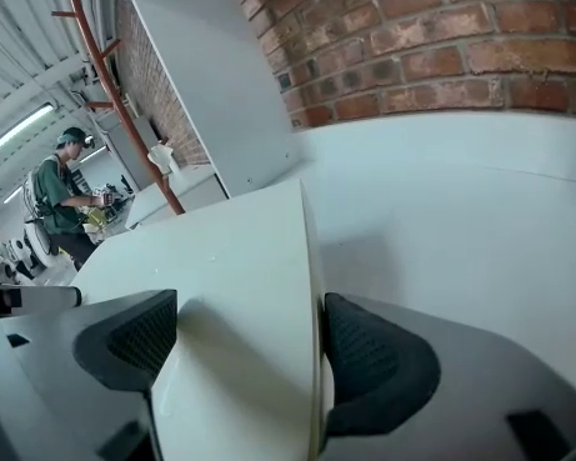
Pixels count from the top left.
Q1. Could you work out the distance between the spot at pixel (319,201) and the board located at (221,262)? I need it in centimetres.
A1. approximately 25 cm

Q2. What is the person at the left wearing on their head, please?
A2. A cap

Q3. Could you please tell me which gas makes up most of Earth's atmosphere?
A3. Nitrogen

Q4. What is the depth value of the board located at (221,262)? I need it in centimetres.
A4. approximately 10 cm

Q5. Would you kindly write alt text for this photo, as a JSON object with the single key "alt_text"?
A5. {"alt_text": "Close-up view from a gripper with dark textured fingertips on either side of a pale, flat-faced object, with a white surface, brickwork and a person in a green shirt in the background."}

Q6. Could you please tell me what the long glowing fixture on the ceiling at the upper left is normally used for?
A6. Lighting the room

